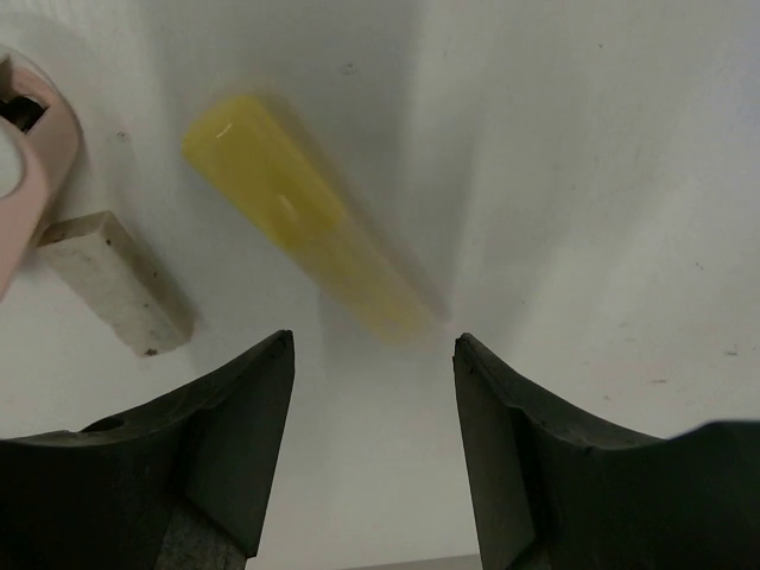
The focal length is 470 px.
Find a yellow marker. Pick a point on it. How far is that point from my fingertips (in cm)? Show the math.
Where the fingertips would meet: at (372, 341), depth: about 14.9 cm
Yellow marker: at (235, 145), depth: about 11.6 cm
Ahead = object depth - fingertip depth = 11.6 - 14.9 = -3.3 cm
Right of the fingertips: about -3.3 cm
Down from the fingertips: about -5.3 cm
Straight-line distance = sqrt(ahead^2 + right^2 + down^2) = sqrt((-3.3)^2 + (-3.3)^2 + (-5.3)^2) = 7.1 cm
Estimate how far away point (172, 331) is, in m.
0.159
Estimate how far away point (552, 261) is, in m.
0.174
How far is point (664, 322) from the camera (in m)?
0.211
